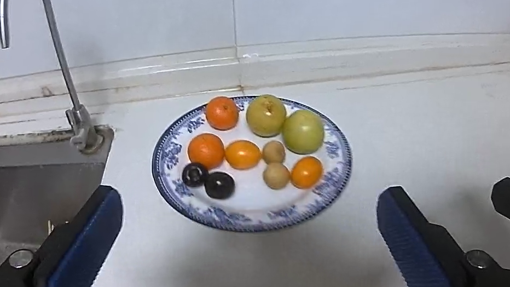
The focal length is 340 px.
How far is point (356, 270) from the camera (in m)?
0.24
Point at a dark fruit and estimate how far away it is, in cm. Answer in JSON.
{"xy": [218, 185], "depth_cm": 30.5}
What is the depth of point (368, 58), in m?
0.49
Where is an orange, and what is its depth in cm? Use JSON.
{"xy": [206, 148], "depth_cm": 33.7}
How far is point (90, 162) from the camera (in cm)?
38.1
